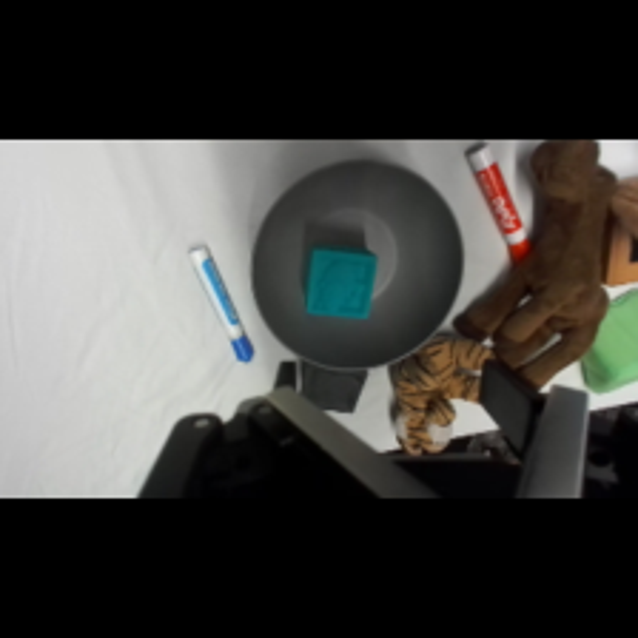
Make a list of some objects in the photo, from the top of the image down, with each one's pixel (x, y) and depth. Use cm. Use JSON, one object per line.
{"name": "red marker", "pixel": [482, 160], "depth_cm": 29.7}
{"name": "dark gray bowl", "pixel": [391, 212], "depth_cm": 31.1}
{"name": "blue marker", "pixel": [200, 257], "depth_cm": 31.6}
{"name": "teal cube block", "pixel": [340, 283], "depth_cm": 29.7}
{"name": "brown plush toy", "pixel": [548, 314], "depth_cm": 31.0}
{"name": "green plastic container", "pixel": [610, 365], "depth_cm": 35.3}
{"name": "tiger plush toy", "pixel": [445, 368], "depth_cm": 34.9}

